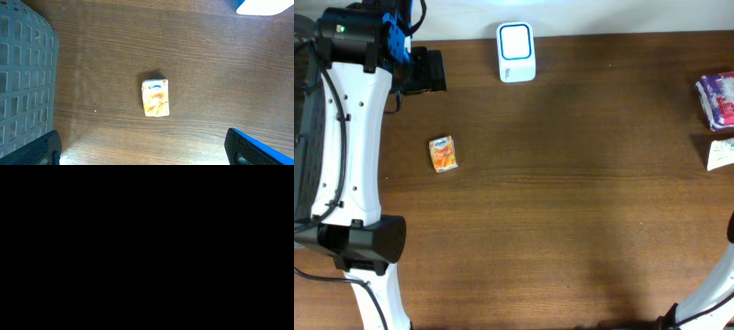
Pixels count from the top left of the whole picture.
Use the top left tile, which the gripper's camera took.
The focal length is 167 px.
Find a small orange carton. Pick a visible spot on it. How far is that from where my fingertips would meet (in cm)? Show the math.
Where the fingertips would meet: at (142, 138), depth ~ 9.5 cm
Small orange carton: at (155, 97), depth ~ 34.7 cm
Ahead = object depth - fingertip depth = 34.7 - 9.5 = 25.2 cm
Right of the fingertips ~ 2.4 cm
Down from the fingertips ~ 0.2 cm
Distance = sqrt(ahead**2 + right**2 + down**2) = sqrt(25.2**2 + 2.4**2 + 0.2**2) = 25.3 cm
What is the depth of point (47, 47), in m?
0.309
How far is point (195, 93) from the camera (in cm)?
36.9
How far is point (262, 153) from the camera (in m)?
0.068
